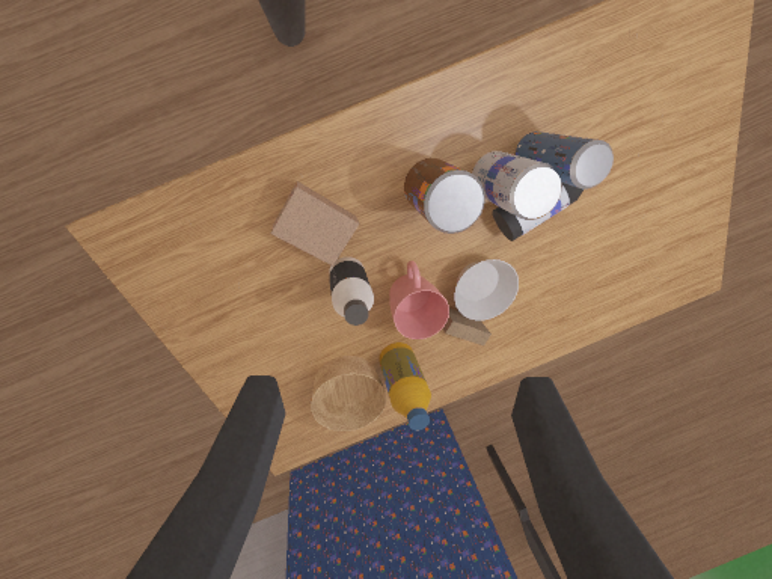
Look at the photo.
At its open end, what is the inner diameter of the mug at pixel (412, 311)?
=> about 0.080 m
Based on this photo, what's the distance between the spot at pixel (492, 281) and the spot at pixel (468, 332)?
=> about 0.095 m
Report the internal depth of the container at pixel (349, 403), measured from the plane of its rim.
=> about 0.051 m
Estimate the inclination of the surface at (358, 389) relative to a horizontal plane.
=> about 0°
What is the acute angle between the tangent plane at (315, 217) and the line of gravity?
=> about 90°
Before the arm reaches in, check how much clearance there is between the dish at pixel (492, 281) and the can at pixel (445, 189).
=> about 0.092 m
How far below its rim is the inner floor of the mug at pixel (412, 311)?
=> about 0.069 m
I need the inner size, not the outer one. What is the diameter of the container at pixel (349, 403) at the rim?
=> about 0.119 m
